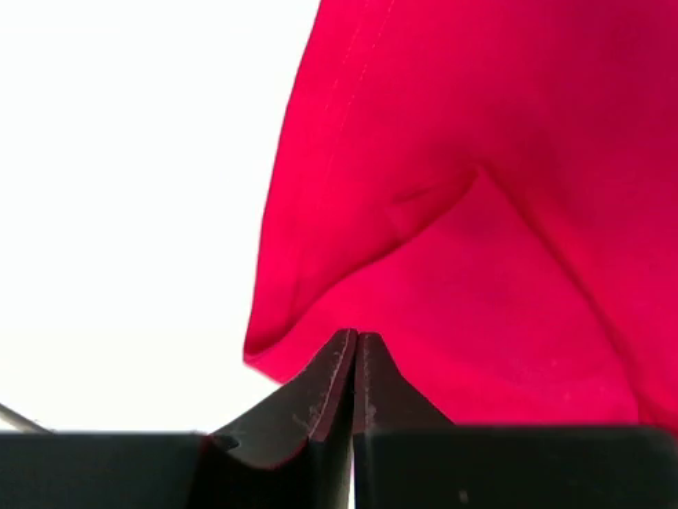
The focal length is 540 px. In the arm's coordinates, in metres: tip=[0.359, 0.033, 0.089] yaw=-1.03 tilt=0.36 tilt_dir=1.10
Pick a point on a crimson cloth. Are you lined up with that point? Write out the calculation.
Crimson cloth: pixel (522, 188)
Going straight down, the gripper lands at: (401, 223)
Gap right in the image ≈ 0.043 m
Gap up in the image ≈ 0.020 m
Image right, in the arm's axes = (cos(yaw), sin(yaw)) = (cos(-1.03), sin(-1.03)) = (0.515, -0.857)
Image up, in the arm's axes = (-sin(yaw), cos(yaw)) = (0.857, 0.515)
Move = gap right × image right + gap up × image up = 0.043 × (0.515, -0.857) + 0.020 × (0.857, 0.515) = (0.039, -0.027) m
New position = tip + move = (0.359, 0.033) + (0.039, -0.027) = (0.398, 0.006) m
Length of the move = √(0.039² + (-0.027)²) = 0.047 m
Lined up (within 0.02 m)? 0.047 ≥ 0.02, so no
